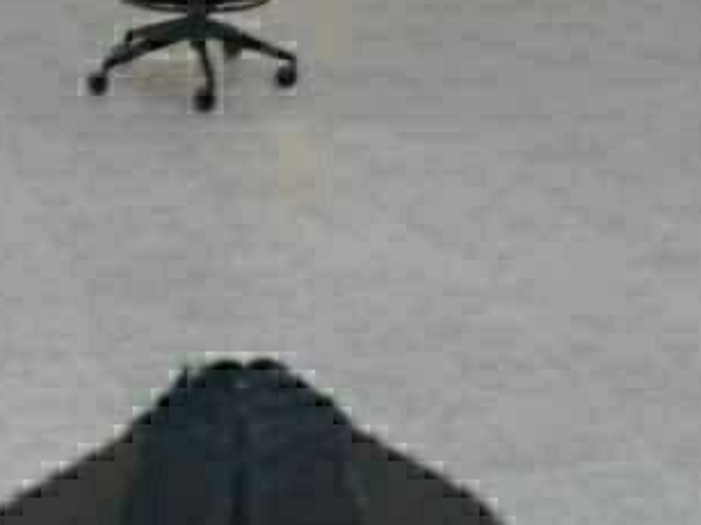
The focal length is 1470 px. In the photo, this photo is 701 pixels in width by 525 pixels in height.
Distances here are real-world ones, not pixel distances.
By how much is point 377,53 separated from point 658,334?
198.0 cm

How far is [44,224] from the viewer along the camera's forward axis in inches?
128.85

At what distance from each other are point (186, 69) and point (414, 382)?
199.1 cm

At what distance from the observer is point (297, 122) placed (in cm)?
398.8

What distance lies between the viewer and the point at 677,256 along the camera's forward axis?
10.609ft

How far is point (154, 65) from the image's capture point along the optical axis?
443.8cm

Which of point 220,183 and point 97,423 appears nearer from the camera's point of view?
point 97,423

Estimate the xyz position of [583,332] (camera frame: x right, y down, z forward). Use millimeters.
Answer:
(445, 135, 2875)

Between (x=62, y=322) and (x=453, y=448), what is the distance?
833 millimetres

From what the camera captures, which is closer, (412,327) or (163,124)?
(412,327)

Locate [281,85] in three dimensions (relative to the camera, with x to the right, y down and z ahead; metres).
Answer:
(-0.199, -0.504, 4.267)

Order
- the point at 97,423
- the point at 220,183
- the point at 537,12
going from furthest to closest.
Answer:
the point at 537,12 → the point at 220,183 → the point at 97,423

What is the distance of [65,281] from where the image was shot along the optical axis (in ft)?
9.835

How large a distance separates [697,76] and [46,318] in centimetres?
241.1

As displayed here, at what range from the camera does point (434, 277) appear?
3.086 meters

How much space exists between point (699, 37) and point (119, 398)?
9.792 feet

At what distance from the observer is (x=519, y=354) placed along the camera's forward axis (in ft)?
9.099

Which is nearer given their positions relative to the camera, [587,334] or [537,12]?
[587,334]

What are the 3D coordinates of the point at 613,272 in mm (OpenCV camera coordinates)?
(548, 23, 3149)

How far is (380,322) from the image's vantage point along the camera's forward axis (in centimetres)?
287.6

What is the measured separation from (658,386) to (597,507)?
0.443m

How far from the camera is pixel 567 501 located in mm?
2313

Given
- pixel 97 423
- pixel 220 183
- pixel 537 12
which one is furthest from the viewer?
pixel 537 12
